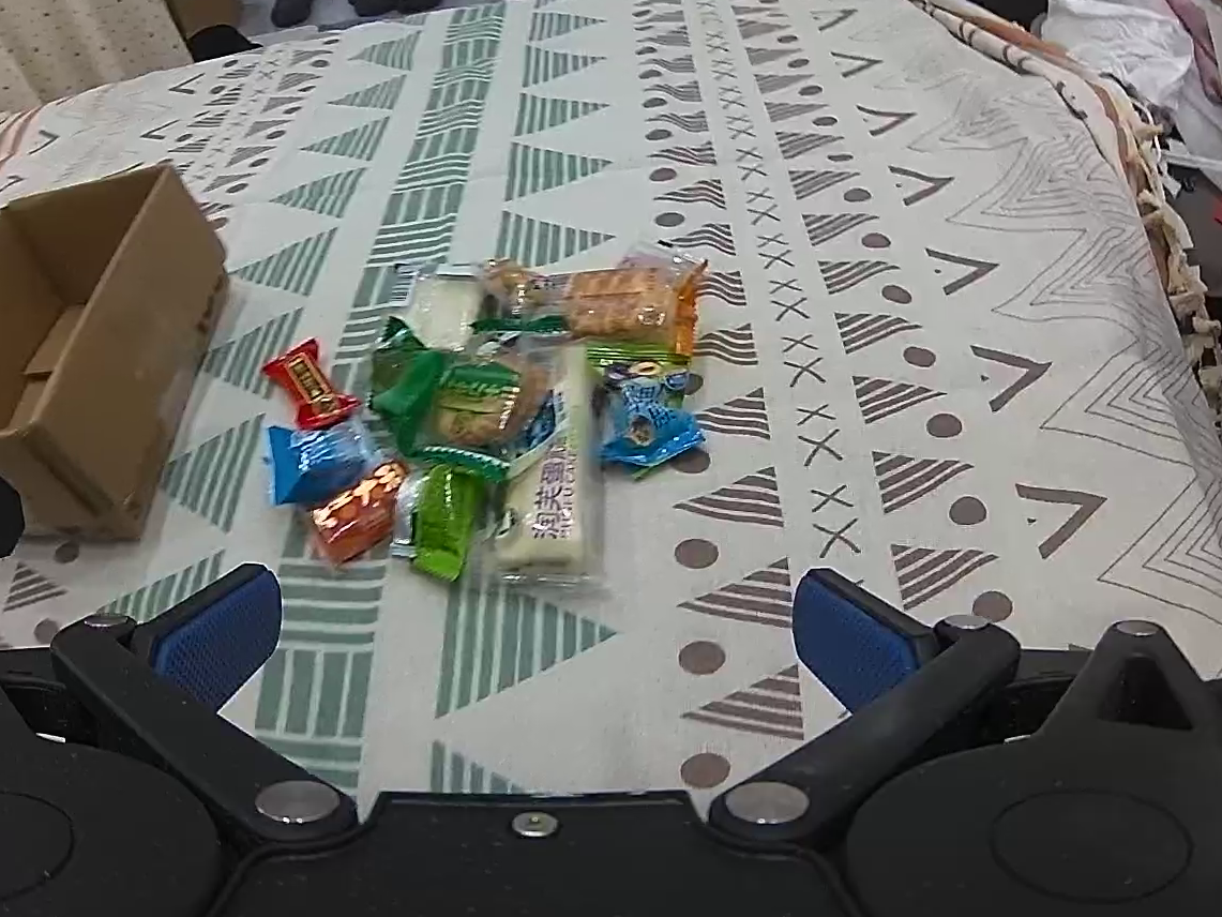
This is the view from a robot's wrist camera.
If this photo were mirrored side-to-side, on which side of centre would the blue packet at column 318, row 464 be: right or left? Right.
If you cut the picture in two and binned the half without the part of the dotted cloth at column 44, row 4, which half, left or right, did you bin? Right.
